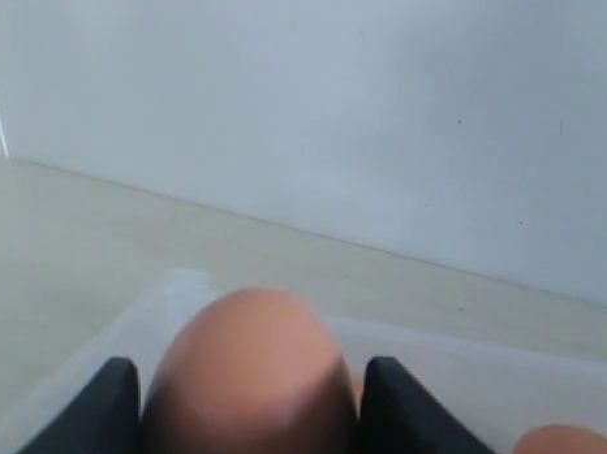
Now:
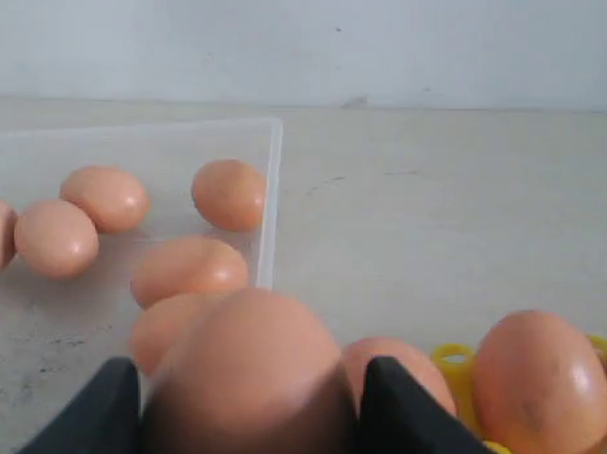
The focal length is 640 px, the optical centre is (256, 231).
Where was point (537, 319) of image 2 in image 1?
out of view
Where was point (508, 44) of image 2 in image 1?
out of view
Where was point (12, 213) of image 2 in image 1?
hidden
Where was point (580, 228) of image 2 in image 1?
out of view
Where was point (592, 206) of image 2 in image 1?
out of view
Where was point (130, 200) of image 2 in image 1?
hidden
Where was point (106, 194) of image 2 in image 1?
hidden
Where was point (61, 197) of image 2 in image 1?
hidden
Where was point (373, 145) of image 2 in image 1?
out of view
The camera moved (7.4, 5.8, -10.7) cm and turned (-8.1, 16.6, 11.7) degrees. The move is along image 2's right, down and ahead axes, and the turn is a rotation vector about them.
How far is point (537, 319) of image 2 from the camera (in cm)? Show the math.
In image 1: out of view, so can't triangulate
Estimated depth ≈ 22.1 cm
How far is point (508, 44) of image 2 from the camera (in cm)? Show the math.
In image 1: out of view, so can't triangulate
Estimated depth ≈ 48.1 cm
